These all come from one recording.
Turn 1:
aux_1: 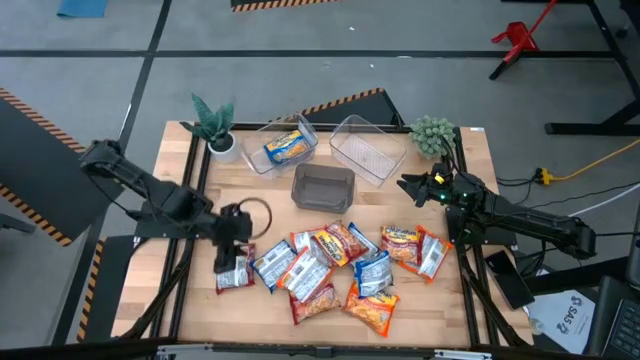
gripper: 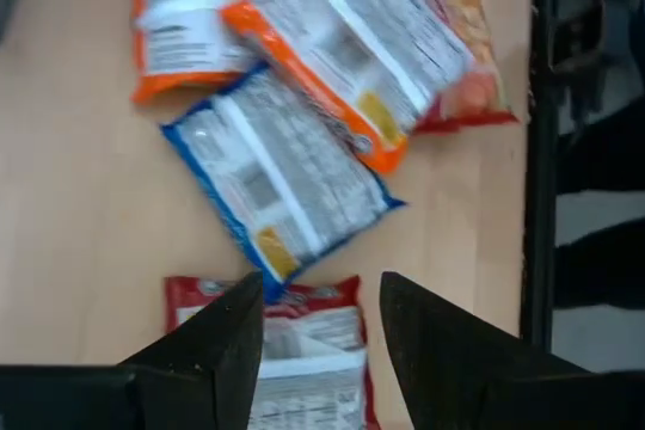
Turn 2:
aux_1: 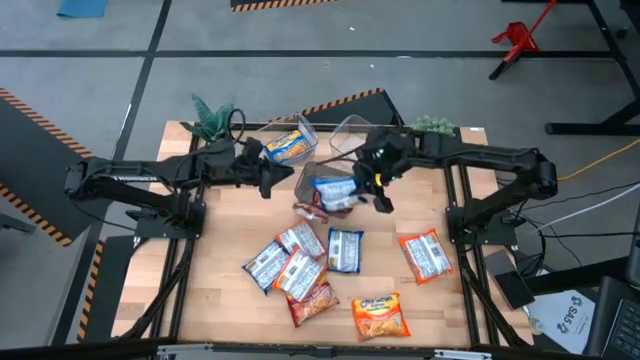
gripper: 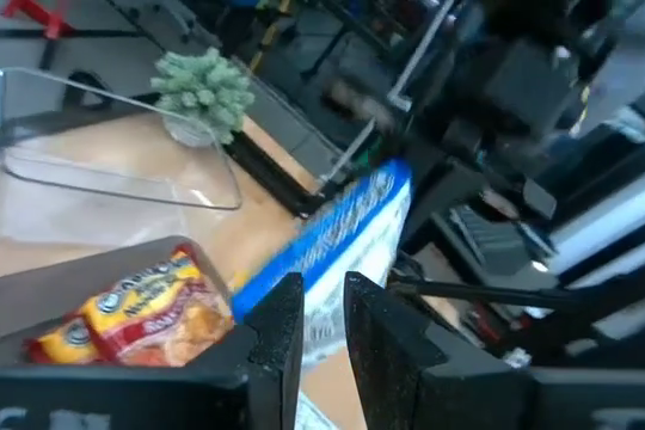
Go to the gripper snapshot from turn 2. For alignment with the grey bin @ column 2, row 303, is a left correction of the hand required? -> yes
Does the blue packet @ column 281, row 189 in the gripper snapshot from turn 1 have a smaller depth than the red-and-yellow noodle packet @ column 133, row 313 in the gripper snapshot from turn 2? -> yes
